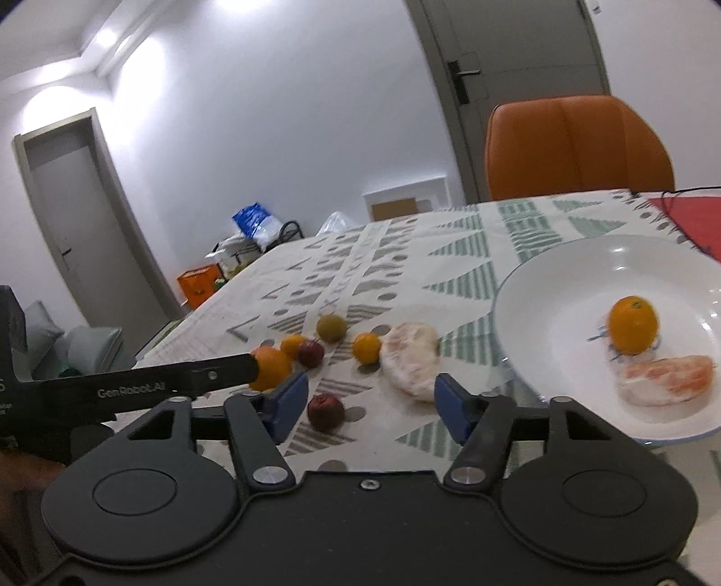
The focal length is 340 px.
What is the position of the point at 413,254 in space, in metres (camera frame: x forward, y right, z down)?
(0.411, 0.053, -0.053)

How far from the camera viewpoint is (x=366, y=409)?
0.735ft

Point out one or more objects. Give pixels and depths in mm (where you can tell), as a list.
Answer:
- peeled segment [664, 379]
- white plate [541, 289]: 235 mm

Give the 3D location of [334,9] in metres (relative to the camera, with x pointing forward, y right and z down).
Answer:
(1.252, -0.190, -1.487)

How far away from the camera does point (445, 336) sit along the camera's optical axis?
0.262 meters

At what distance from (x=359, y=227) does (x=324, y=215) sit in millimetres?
1421

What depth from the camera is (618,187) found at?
0.595 meters

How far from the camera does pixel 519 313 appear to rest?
0.215m

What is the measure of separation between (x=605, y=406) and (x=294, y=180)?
1966 mm

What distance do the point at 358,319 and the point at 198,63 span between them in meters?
2.234

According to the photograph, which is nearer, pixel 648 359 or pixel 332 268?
pixel 648 359

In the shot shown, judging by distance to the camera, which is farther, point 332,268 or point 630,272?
point 332,268

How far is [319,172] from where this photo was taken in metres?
1.801

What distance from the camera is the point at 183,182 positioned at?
2069mm

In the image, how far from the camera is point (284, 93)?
5.194 feet

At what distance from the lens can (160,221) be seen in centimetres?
232.7

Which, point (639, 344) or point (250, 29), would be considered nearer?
point (639, 344)

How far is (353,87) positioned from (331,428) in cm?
173.1
